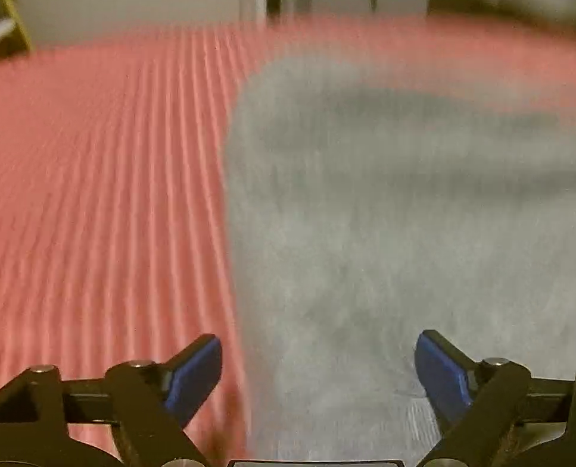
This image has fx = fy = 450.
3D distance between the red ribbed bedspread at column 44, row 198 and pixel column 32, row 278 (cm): 7.6
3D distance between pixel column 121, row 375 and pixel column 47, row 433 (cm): 3.3
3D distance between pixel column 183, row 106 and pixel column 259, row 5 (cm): 131.7
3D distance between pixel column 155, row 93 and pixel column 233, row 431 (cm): 31.5
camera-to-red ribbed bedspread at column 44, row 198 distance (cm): 28.6
